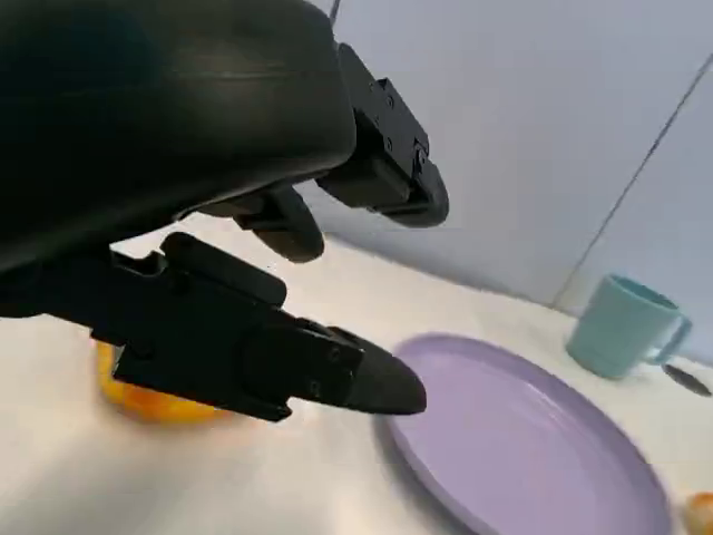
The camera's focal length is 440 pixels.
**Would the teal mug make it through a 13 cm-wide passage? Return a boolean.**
True

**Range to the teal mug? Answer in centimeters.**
42.0 cm

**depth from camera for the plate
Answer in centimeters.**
29.9 cm

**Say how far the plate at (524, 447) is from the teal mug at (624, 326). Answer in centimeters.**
19.8 cm

